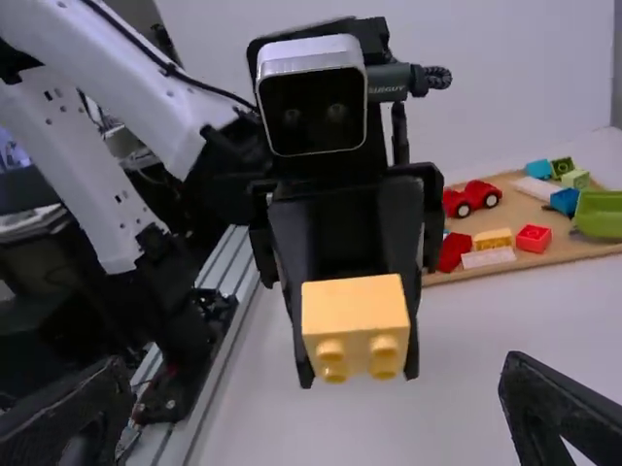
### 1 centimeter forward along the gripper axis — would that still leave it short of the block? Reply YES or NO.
YES.

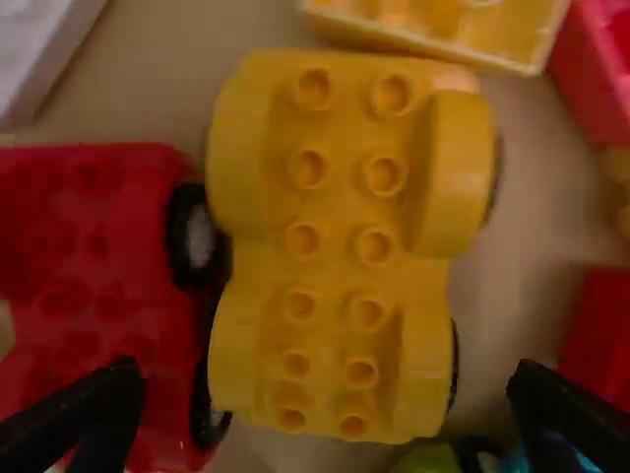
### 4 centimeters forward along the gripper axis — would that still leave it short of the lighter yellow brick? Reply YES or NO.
NO.

